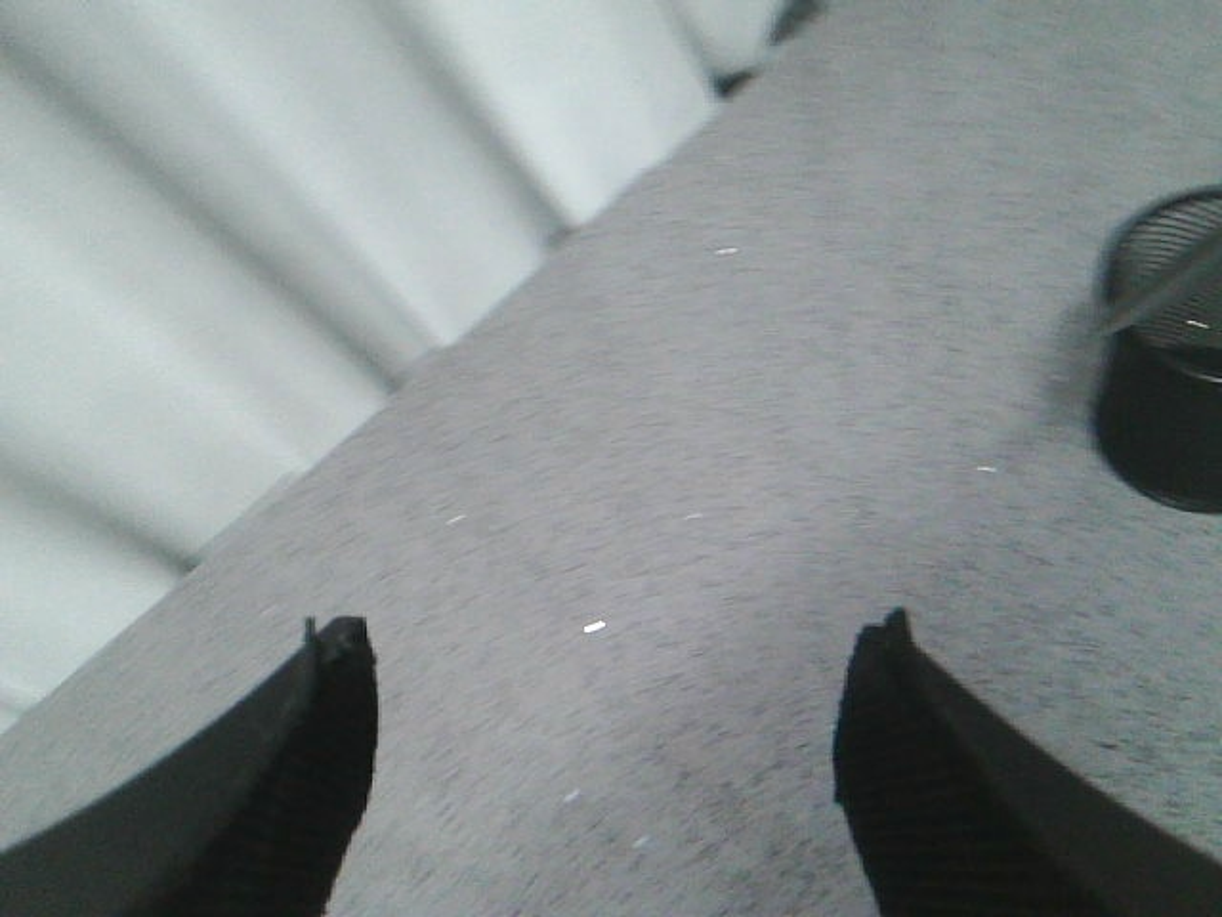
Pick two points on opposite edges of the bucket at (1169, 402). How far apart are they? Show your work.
True span: about 12.2 cm
Edge pixels: (1157, 201), (1157, 501)
Apparent span = 501 - 201 = 300 px
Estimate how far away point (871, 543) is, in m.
0.419
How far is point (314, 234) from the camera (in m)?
0.479
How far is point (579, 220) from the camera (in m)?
0.584
